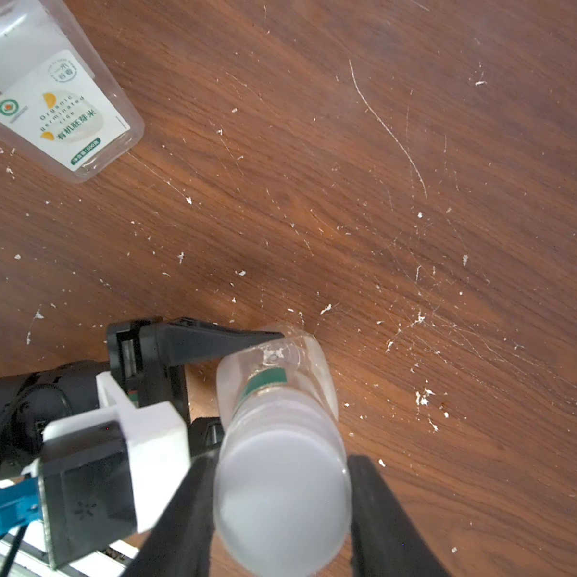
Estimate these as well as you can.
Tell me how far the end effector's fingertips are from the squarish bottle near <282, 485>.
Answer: About 0.015 m.
